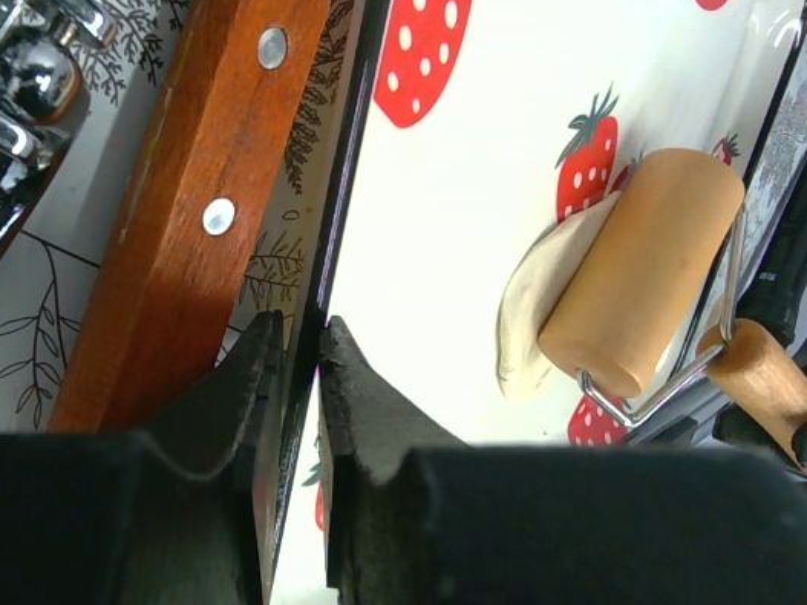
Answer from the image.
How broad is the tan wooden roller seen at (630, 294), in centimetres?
4.2 cm.
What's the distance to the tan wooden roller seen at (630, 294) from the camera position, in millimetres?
245 mm.
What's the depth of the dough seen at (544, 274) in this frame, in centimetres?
24.7 cm.
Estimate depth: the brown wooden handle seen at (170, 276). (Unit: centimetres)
11.3 cm.
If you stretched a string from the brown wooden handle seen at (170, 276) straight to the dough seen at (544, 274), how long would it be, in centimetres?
17.5 cm.
